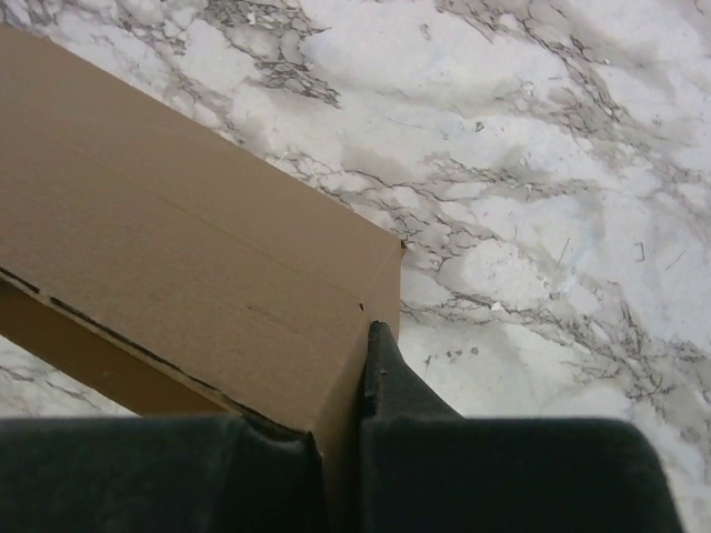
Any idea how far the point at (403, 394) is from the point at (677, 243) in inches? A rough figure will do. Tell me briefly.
The straight-line distance between the point at (403, 394) and the point at (677, 243) is 14 inches.

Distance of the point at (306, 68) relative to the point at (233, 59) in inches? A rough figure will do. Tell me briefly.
Between the point at (233, 59) and the point at (306, 68), the distance is 2 inches.

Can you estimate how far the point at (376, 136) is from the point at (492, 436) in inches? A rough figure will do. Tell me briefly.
The real-world distance between the point at (492, 436) and the point at (376, 136) is approximately 13 inches.

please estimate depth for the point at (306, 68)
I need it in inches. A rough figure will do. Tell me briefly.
The point at (306, 68) has a depth from the camera of 14 inches.

